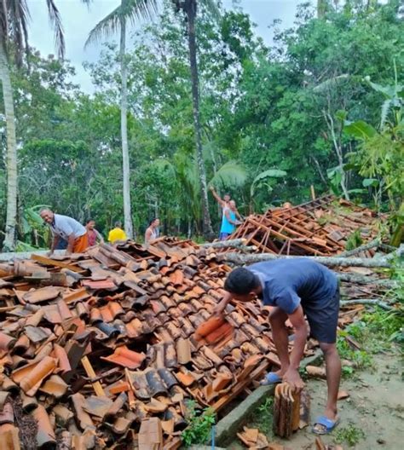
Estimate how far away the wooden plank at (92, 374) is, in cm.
315.4
